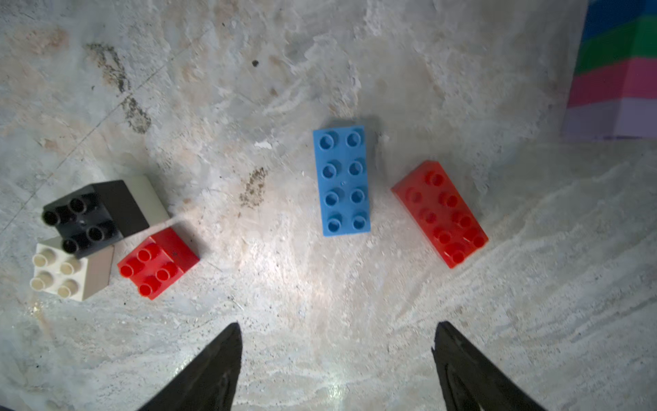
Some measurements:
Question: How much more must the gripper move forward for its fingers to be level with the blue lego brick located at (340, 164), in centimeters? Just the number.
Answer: 7.5

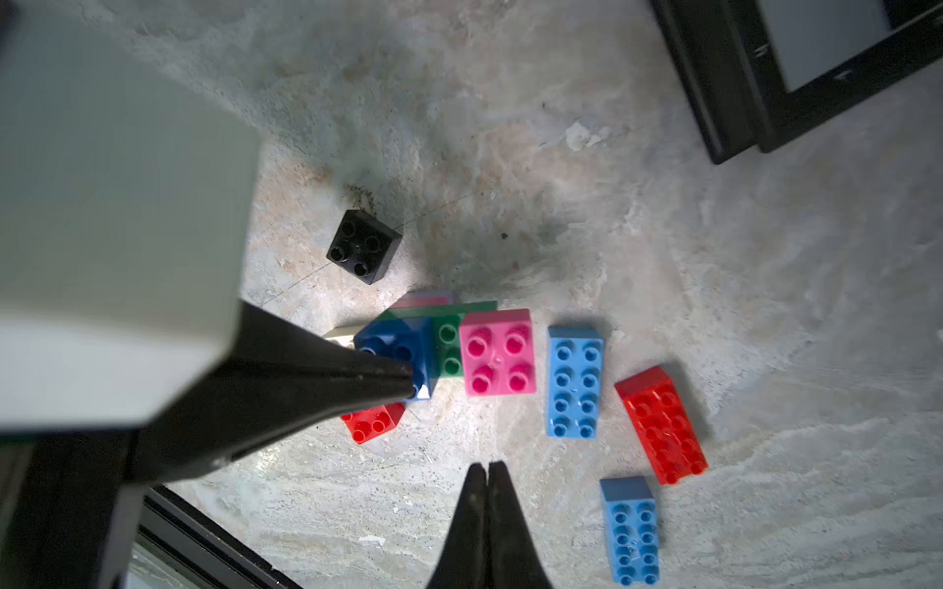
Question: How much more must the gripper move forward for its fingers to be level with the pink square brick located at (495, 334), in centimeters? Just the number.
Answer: 5.5

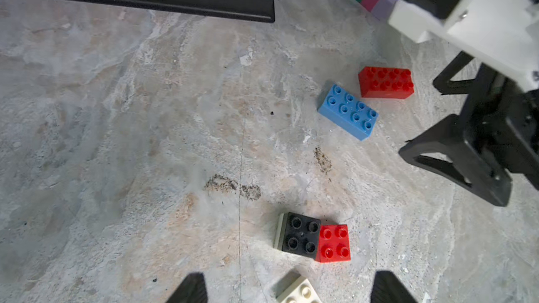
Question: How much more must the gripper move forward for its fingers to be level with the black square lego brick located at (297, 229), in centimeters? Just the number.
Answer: 12.3

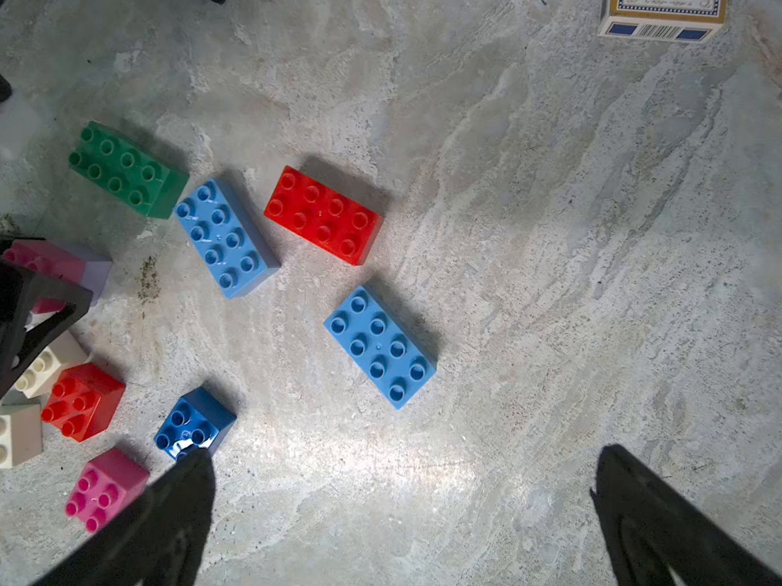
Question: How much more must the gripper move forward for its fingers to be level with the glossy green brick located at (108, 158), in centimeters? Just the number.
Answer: 17.4

